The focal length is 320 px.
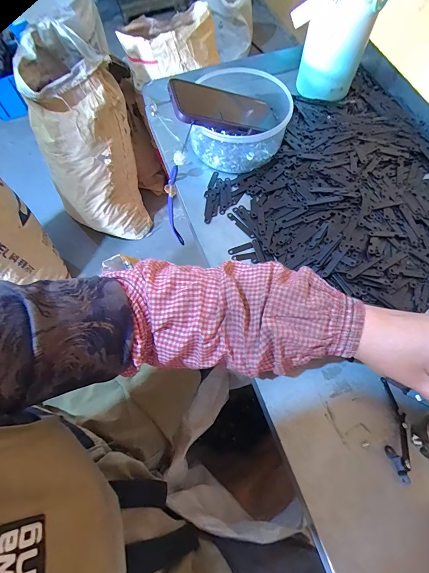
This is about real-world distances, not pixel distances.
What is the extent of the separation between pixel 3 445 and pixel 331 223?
401mm

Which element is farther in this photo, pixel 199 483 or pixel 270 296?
pixel 199 483

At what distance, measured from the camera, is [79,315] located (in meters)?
0.269

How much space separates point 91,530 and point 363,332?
286 mm

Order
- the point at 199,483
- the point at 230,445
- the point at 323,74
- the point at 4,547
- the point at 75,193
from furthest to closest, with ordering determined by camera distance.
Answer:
the point at 75,193, the point at 230,445, the point at 199,483, the point at 323,74, the point at 4,547

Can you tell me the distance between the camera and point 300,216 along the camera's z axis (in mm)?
423

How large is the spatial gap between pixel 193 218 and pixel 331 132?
10.13 inches

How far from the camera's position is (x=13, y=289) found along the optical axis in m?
0.253

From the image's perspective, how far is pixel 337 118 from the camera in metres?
0.501

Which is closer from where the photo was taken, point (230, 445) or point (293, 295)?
point (293, 295)

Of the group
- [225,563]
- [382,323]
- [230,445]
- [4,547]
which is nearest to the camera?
[4,547]

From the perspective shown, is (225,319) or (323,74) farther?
(323,74)

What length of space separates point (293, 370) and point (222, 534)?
0.348 metres

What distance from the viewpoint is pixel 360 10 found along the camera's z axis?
42.0 centimetres

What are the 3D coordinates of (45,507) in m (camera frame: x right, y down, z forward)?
(-0.124, 0.163, 0.233)

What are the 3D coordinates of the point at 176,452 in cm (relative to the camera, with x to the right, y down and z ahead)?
(-6.8, 29.5, 56.4)

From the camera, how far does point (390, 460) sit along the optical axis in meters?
0.310

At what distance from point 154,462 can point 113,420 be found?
112mm

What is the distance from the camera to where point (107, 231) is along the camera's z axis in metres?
1.347

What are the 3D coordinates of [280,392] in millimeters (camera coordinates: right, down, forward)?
(72, 115, 343)

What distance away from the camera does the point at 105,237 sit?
55.25 inches

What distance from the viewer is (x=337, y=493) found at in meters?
0.299

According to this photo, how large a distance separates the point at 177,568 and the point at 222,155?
23.03 inches
